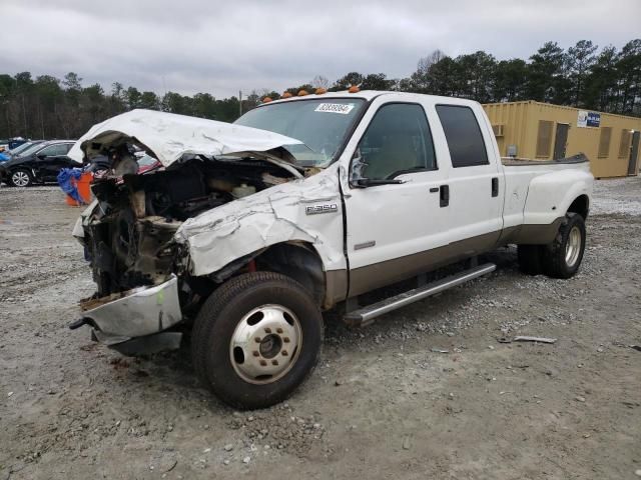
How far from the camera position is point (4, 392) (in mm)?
3344

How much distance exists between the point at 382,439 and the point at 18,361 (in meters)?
2.83

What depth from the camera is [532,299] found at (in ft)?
17.1

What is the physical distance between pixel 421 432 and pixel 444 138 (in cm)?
251

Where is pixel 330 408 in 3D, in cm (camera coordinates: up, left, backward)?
(-107, -6, -316)

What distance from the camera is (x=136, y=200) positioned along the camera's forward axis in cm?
332

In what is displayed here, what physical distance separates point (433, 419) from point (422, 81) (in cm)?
3946

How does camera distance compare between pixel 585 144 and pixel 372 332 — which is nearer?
pixel 372 332

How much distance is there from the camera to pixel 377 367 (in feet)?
12.2

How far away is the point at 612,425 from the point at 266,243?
234cm

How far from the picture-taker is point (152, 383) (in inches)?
137

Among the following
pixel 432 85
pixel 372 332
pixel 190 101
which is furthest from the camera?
pixel 190 101

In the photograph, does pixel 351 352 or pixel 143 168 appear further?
pixel 143 168

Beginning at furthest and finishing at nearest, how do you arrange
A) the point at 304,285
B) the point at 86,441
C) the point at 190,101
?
the point at 190,101 → the point at 304,285 → the point at 86,441

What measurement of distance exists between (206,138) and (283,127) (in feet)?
3.96

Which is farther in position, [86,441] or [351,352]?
[351,352]

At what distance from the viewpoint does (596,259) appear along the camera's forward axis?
22.5 feet

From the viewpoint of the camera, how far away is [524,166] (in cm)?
523

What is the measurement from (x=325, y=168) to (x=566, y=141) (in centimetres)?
1930

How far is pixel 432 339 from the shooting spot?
13.8ft

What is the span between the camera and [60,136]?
210ft

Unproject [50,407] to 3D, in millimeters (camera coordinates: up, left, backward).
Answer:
(-1068, 1718, -3160)

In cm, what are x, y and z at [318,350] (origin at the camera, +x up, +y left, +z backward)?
(-74, 1, -331)
